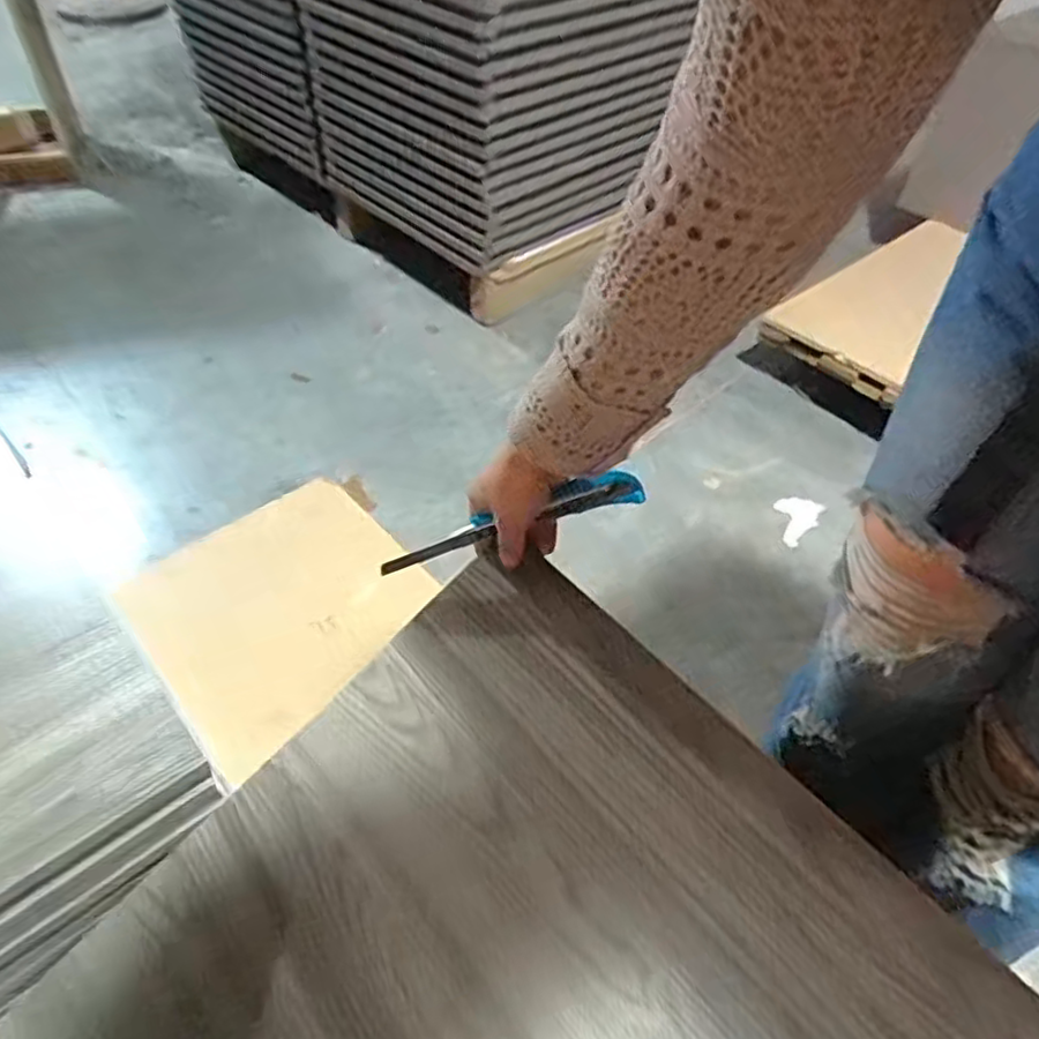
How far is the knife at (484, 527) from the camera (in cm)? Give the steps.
Edges: (380, 566), (645, 492)
Real span parallel to the image plane ≈ 21.3 cm
Apparent span = √((645 − 380)² + (566 − 492)²) = 275 px
Focal length ≈ 770 px
Depth = focal length × real span ÷ apparent span = 770 × 21.3 ÷ 275 = 59.6 cm
